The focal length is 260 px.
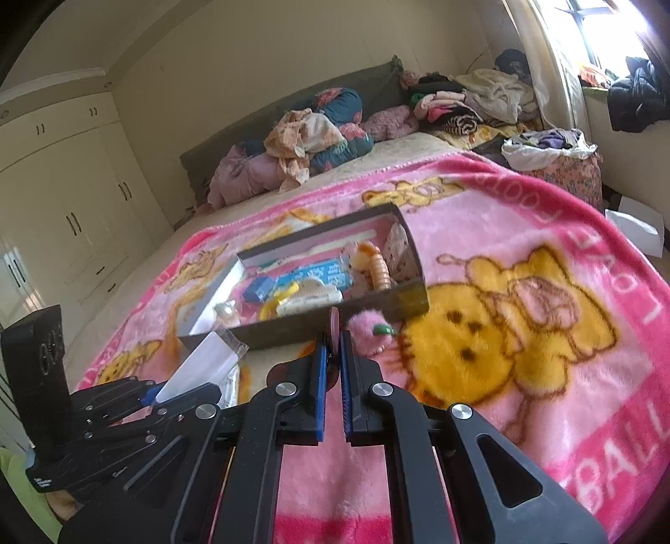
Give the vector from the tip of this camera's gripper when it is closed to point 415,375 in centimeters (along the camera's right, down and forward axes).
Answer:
(6.2, 4.0, 5.0)

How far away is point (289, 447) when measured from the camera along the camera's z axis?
167 millimetres

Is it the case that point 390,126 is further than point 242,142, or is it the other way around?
point 242,142

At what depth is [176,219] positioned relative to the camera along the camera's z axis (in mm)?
2592

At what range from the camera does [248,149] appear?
1.788m

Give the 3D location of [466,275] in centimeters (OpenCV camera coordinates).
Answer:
(13.9, 0.1, 24.3)

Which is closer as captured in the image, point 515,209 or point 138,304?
point 515,209

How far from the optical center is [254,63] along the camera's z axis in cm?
164.0

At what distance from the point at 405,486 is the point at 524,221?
35.2 centimetres

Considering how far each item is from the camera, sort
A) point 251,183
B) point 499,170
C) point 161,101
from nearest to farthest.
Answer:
point 499,170 → point 251,183 → point 161,101

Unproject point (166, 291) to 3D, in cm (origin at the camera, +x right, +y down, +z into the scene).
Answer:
(-44.0, 4.4, 57.8)

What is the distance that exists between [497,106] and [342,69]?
131.3 cm

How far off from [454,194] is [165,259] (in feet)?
3.991

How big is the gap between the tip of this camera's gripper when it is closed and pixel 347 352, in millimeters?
27

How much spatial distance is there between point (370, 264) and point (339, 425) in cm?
15.8

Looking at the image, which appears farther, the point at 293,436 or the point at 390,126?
the point at 390,126

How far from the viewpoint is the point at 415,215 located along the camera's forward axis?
40.2 cm

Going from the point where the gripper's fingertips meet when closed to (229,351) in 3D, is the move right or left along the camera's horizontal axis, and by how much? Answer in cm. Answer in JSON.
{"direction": "left", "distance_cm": 7.9}

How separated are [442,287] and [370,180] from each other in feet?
1.768

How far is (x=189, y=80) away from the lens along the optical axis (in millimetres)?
1691

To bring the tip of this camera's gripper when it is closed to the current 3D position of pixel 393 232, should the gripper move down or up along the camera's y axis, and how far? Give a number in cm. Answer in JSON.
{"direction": "up", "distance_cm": 8.4}

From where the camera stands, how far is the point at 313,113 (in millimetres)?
1125

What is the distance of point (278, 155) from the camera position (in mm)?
1185

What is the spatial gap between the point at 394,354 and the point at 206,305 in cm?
28.5

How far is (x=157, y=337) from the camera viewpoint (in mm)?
381

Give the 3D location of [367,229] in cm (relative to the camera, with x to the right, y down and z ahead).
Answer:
(5.6, -7.4, 41.4)

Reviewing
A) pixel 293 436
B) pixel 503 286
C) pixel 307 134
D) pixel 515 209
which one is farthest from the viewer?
pixel 307 134
